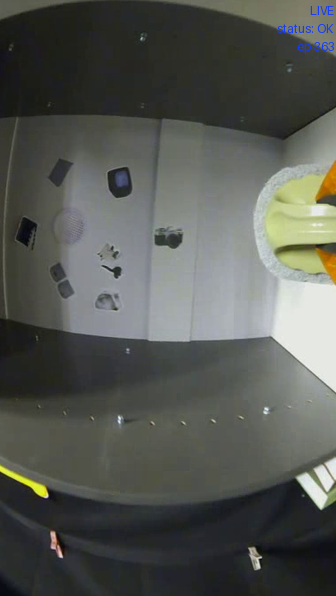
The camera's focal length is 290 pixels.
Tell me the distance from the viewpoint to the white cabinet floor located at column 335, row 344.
I'd estimate 28.9 centimeters.
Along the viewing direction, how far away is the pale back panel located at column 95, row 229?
That's 41.7 centimeters.
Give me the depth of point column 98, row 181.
It's 39.8 centimeters away.
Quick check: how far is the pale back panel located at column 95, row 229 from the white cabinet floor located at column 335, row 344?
Looks like 40.4 centimeters.
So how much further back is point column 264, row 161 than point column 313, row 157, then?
Approximately 9.8 centimeters.
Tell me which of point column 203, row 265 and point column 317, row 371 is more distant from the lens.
Point column 203, row 265, I'd say.
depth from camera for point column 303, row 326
Close to 36.9 centimeters.
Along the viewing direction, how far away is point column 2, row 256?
The camera is 41.4 centimeters from point column 2, row 256.
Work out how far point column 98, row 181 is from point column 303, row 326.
~39.9 centimeters
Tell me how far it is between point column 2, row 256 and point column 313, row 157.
The distance is about 56.8 centimeters.
